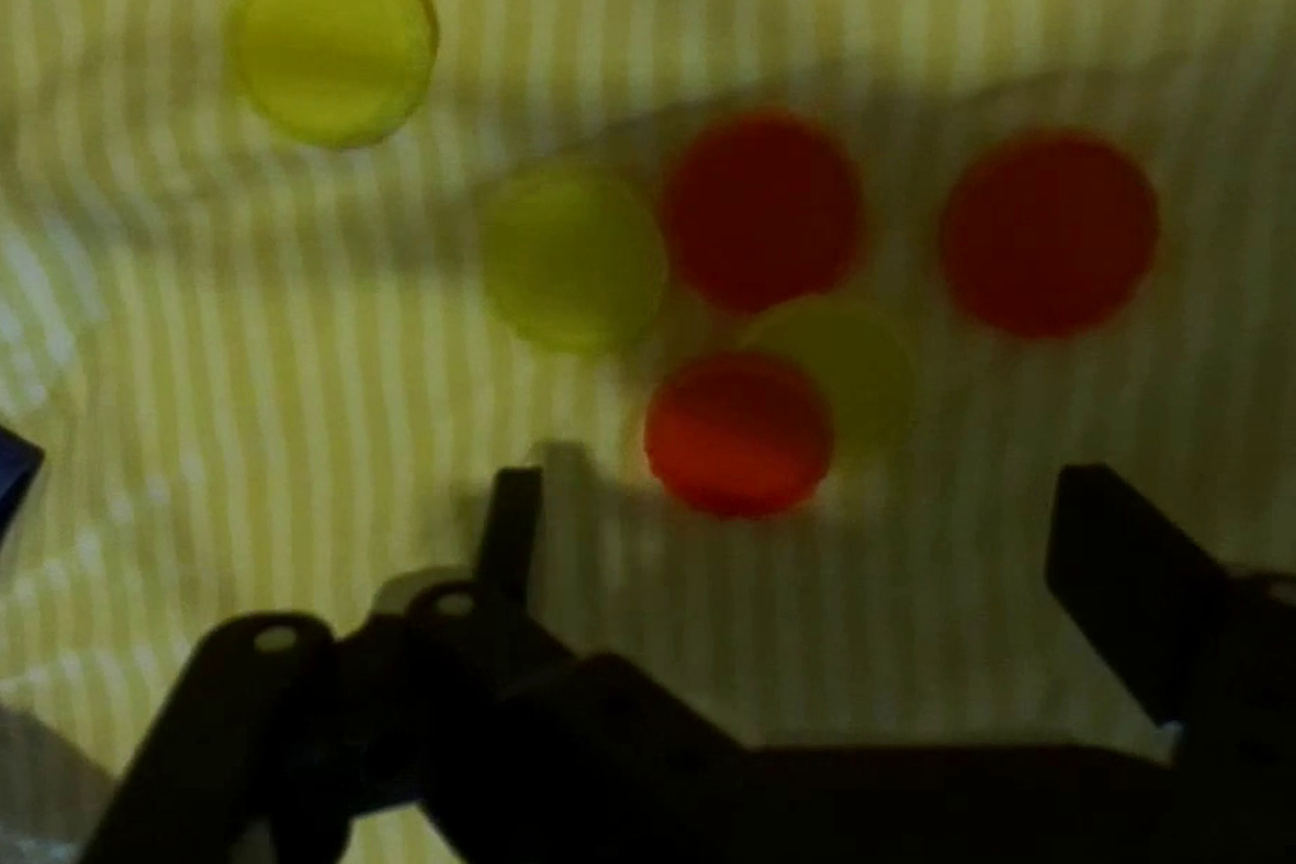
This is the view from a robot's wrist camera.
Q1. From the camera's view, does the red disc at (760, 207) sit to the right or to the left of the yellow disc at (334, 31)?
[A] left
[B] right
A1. B

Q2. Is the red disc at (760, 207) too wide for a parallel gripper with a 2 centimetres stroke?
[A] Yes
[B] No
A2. A

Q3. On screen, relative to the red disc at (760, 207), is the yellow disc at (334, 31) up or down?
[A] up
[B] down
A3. A

